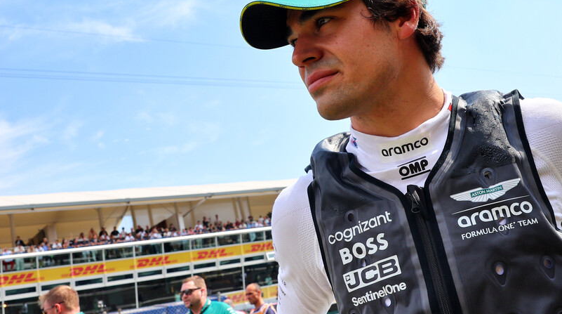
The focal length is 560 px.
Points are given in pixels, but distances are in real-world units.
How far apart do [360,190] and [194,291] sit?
15.7ft

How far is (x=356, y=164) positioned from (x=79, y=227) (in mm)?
38158

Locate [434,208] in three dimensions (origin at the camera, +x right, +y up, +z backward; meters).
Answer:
(0.34, -0.12, -1.25)

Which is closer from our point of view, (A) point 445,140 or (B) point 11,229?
(A) point 445,140

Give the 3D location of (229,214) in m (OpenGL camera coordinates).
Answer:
(-3.68, -4.15, -40.29)

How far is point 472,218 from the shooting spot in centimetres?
121

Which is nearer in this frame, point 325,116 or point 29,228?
point 325,116

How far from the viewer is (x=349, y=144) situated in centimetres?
156

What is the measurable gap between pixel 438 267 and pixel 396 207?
17 centimetres

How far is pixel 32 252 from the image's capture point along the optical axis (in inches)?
1118

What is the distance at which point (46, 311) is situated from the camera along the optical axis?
5.74m

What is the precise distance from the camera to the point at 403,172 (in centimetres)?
135

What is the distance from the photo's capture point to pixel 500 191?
1.21m

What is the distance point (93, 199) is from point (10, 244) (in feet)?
20.2

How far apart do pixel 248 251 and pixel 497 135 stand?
101ft

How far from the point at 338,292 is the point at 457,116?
516 mm

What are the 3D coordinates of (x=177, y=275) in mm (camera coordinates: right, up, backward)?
(-5498, -6252, -29619)

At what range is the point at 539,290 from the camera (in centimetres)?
114

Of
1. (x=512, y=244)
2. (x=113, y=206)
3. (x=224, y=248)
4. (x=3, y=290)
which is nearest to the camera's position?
(x=512, y=244)

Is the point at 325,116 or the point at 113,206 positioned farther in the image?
the point at 113,206

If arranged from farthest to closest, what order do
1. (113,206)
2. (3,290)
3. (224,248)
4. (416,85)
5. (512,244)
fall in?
(113,206) → (224,248) → (3,290) → (416,85) → (512,244)

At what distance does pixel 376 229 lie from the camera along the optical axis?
1.29 meters

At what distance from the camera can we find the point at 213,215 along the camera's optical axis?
3946 centimetres
